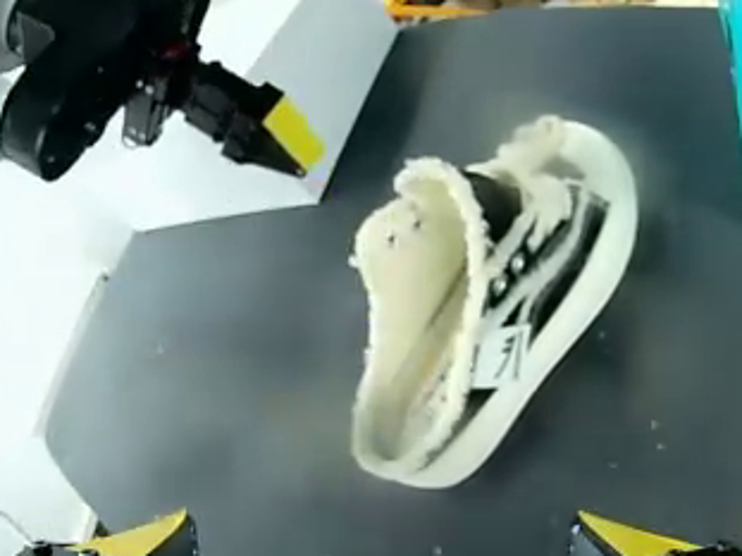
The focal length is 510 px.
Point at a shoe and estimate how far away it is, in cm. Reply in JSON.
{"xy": [492, 258], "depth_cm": 23.8}
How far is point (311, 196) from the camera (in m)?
0.471
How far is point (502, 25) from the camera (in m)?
0.462
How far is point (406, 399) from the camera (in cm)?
30.7
